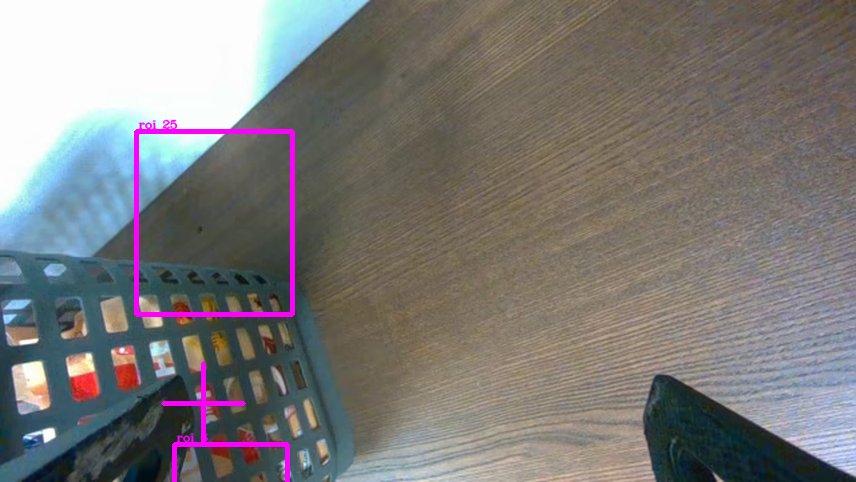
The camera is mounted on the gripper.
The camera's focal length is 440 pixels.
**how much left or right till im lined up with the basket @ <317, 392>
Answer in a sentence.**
The side-to-side move that centers the gripper on the basket @ <317, 392> is 4.0 inches to the left.

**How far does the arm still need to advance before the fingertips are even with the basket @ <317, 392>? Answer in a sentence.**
In the gripper's forward direction, the gap from the tips to the basket @ <317, 392> measures 9.2 inches.

